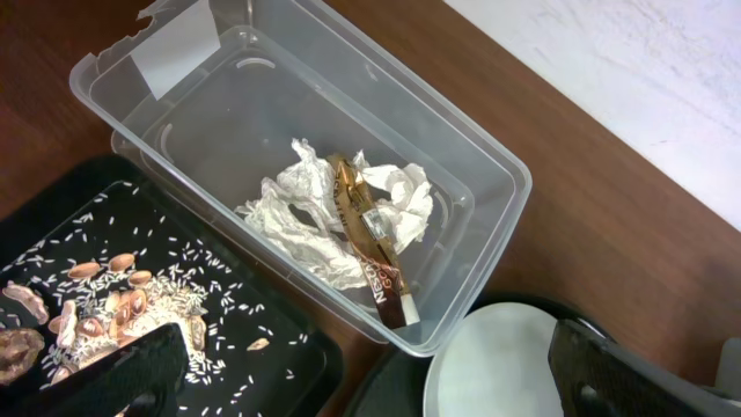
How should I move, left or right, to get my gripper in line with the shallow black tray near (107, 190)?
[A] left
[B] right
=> A
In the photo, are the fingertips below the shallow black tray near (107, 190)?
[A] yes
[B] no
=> A
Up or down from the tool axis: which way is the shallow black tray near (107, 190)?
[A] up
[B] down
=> B
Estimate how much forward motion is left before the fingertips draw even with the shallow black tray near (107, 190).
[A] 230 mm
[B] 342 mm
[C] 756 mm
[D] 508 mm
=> A
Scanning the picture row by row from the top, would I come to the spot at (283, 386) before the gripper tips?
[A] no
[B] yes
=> A
